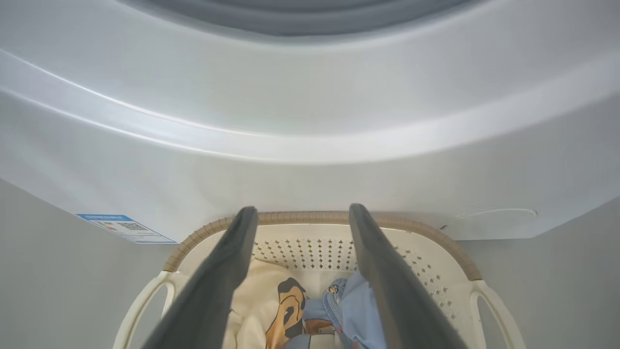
Query: Assess if the spot at pixel (149, 247) is at a larger distance from the camera than the spot at pixel (510, 118). True or false?
Result: True
Query: How far is the spot at pixel (557, 322) from me, looking through this camera? Answer in cm. No need to be exact.
Result: The camera is 29 centimetres from the spot at pixel (557, 322).
Query: I'd like the distance from the camera to the spot at pixel (276, 110). Answer in cm. No need to be exact.
Result: Somewhere near 16 centimetres.
Query: Estimate the distance that separates the spot at pixel (510, 118) and the spot at pixel (276, 110). Answer in cm. No need to be exact.
Result: Around 15 centimetres.
Query: Estimate the distance from the camera to the spot at pixel (552, 249). Answer in cm. No need to be exact.
Result: That's 33 centimetres.
Query: Tell me which of the spot at pixel (459, 165) and the spot at pixel (370, 24) sits nearer to the lens.
Result: Should be the spot at pixel (370, 24).
